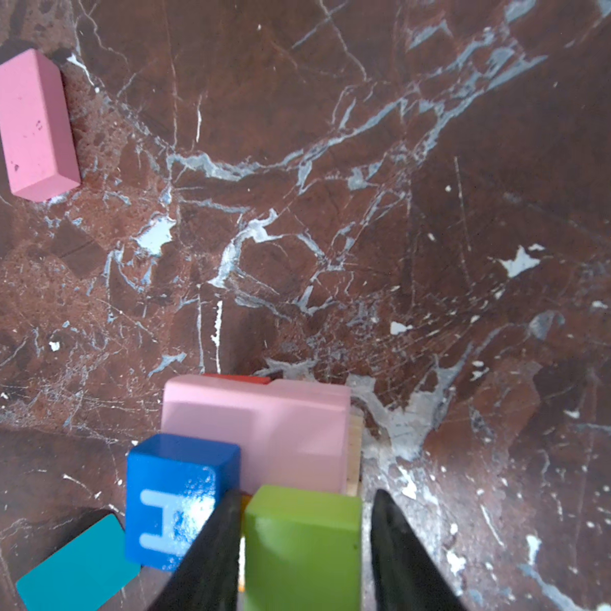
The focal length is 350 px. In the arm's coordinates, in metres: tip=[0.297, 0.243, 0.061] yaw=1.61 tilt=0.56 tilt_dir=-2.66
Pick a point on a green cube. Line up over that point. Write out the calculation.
Green cube: at (302, 529)
Where the gripper would land: (298, 504)
Error right in the image ~ 0.003 m
Error up in the image ~ -0.002 m
Image right, in the arm's axes = (cos(yaw), sin(yaw)) = (cos(1.61), sin(1.61)) = (-0.039, 0.999)
Image up, in the arm's axes = (-sin(yaw), cos(yaw)) = (-0.999, -0.039)
Move = error right * image right + error up * image up = 0.003 * (-0.039, 0.999) + (-0.002) * (-0.999, -0.039) = (0.002, 0.003) m
Goal = tip + move = (0.297, 0.243) + (0.002, 0.003) = (0.299, 0.246) m
Distance to move = sqrt(0.002**2 + 0.003**2) = 0.004 m
Already lined up (within 0.02 m)? 0.004 < 0.02, so yes
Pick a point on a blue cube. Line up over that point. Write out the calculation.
Blue cube: at (183, 472)
Where the gripper would land: (298, 504)
Error right in the image ~ -0.031 m
Error up in the image ~ 0.008 m
Image right, in the arm's axes = (cos(yaw), sin(yaw)) = (cos(1.61), sin(1.61)) = (-0.039, 0.999)
Image up, in the arm's axes = (-sin(yaw), cos(yaw)) = (-0.999, -0.039)
Move = error right * image right + error up * image up = -0.031 * (-0.039, 0.999) + 0.008 * (-0.999, -0.039) = (-0.007, -0.031) m
Goal = tip + move = (0.297, 0.243) + (-0.007, -0.031) = (0.290, 0.212) m
Distance to move = sqrt((-0.007)**2 + (-0.031)**2) = 0.032 m
Already lined up (within 0.02 m)? 0.032 >= 0.02, so no
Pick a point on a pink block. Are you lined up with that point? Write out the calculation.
Pink block: at (27, 83)
Where the gripper would land: (298, 504)
Error right in the image ~ -0.143 m
Error up in the image ~ 0.154 m
Image right, in the arm's axes = (cos(yaw), sin(yaw)) = (cos(1.61), sin(1.61)) = (-0.039, 0.999)
Image up, in the arm's axes = (-sin(yaw), cos(yaw)) = (-0.999, -0.039)
Move = error right * image right + error up * image up = -0.143 * (-0.039, 0.999) + 0.154 * (-0.999, -0.039) = (-0.148, -0.149) m
Goal = tip + move = (0.297, 0.243) + (-0.148, -0.149) = (0.149, 0.094) m
Distance to move = sqrt((-0.148)**2 + (-0.149)**2) = 0.210 m
Lined up (within 0.02 m)? 0.210 >= 0.02, so no
